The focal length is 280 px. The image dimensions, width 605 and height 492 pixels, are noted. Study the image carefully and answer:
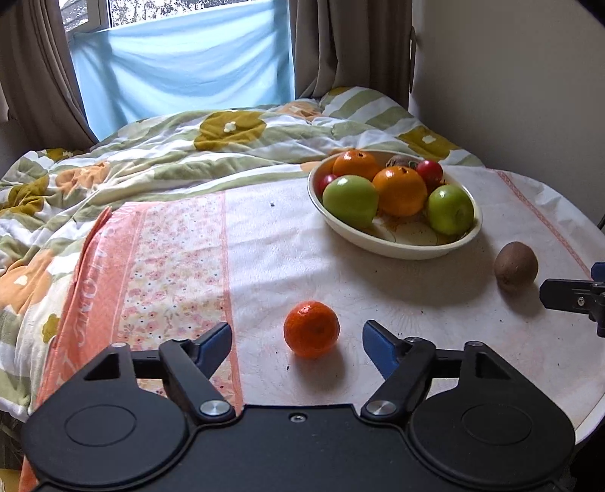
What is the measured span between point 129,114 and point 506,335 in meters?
1.690

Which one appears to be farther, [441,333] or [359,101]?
[359,101]

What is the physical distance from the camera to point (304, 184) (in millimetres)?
358

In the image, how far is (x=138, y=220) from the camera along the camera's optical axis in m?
0.316

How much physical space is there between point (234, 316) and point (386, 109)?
1066 mm

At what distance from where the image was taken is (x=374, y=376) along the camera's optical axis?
183 mm

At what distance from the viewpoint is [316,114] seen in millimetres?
1072

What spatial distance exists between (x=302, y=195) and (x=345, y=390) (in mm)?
235

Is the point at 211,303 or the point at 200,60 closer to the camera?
the point at 211,303

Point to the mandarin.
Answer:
[311, 328]

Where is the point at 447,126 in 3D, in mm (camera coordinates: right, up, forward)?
(683, 622, 1047)

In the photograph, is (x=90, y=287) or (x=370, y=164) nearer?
(x=90, y=287)

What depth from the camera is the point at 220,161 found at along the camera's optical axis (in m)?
0.753

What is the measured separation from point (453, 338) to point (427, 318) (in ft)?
0.093

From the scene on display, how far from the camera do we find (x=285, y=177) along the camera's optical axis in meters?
0.669

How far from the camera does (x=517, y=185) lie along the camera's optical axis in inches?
14.24

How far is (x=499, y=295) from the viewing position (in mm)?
223

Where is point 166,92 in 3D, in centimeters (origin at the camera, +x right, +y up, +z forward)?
(-68.2, 88.4, 114.8)
